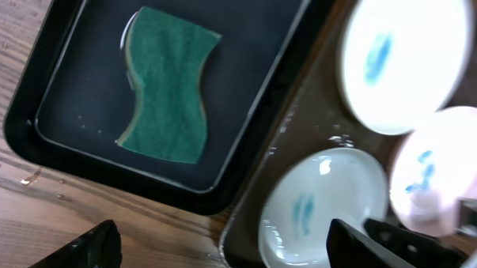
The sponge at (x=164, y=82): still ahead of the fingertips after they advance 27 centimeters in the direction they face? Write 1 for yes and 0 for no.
0
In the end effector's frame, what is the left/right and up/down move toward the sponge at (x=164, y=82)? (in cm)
left 5, up 2
